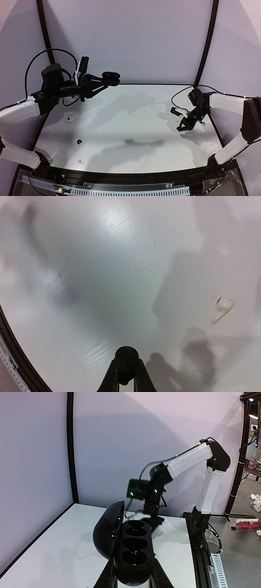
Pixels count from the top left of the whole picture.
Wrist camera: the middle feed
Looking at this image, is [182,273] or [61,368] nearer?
[182,273]

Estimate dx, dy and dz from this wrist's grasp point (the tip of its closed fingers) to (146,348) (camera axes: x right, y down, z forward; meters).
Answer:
(0.022, 0.007, 0.051)

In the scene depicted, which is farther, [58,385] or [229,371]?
[58,385]

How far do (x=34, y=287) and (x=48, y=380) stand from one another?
15.9 centimetres

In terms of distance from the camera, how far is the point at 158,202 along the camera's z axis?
0.420 feet

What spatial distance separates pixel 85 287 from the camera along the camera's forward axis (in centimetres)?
15.3

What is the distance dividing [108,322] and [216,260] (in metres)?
0.134

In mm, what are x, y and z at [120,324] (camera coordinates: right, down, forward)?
(-6, 33, 148)

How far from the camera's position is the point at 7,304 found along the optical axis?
0.191 metres

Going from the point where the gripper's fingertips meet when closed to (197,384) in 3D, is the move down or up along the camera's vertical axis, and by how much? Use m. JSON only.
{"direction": "down", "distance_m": 0.061}

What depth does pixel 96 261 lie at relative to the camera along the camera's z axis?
148mm

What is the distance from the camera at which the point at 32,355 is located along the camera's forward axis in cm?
18.8

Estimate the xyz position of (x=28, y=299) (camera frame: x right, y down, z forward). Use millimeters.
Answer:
(-148, 7, 176)

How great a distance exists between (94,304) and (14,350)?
218 millimetres

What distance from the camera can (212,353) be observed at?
130 millimetres

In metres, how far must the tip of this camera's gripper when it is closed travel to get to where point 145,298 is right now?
0.069

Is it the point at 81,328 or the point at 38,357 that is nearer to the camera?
the point at 81,328

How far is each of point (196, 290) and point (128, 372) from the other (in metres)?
0.101

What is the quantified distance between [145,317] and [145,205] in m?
0.121

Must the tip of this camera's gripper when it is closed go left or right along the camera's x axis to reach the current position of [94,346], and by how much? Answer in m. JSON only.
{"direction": "left", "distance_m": 0.039}

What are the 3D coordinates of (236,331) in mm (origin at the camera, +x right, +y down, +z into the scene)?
(126, 42, 122)

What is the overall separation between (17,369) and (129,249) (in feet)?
1.061

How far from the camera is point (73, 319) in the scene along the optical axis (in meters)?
0.160

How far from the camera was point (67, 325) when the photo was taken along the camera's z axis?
0.163 metres

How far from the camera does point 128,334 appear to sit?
0.484 ft
